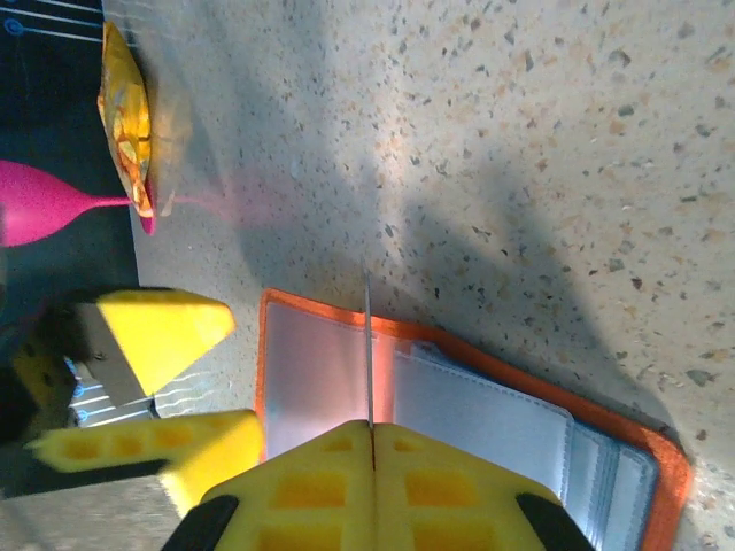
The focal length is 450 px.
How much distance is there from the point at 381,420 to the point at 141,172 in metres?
0.38

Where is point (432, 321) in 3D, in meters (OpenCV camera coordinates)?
(0.020, 0.014, 0.146)

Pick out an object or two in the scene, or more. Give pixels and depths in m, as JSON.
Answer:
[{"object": "single card", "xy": [368, 344], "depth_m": 0.150}]

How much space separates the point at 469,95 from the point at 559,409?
84mm

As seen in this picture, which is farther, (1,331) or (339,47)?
(1,331)

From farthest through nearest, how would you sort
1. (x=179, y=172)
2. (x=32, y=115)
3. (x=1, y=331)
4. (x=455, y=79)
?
1. (x=32, y=115)
2. (x=179, y=172)
3. (x=1, y=331)
4. (x=455, y=79)

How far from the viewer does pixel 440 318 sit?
0.14 metres

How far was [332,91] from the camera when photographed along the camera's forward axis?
17.3 centimetres

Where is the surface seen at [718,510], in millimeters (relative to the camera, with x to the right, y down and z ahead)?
(68, 45, 87)

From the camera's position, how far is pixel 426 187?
13.9 centimetres

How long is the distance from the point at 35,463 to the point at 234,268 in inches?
6.99

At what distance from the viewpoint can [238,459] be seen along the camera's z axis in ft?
0.47

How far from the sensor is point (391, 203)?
0.506ft

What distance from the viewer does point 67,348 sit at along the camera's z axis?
213mm

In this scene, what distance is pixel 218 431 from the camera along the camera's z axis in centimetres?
14.1

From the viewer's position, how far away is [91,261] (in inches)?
24.10

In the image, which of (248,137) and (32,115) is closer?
(248,137)

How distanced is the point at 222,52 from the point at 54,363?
187 millimetres
